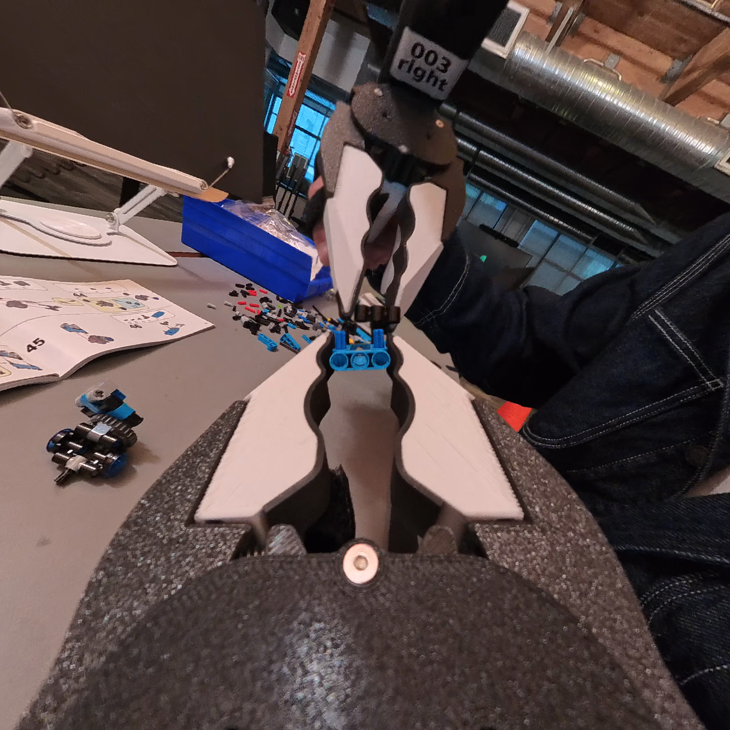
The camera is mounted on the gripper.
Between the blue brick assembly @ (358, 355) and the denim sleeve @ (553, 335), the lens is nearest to the blue brick assembly.
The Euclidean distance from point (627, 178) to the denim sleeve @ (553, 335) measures 527.0cm.
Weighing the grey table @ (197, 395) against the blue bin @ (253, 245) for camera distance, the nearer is the grey table.
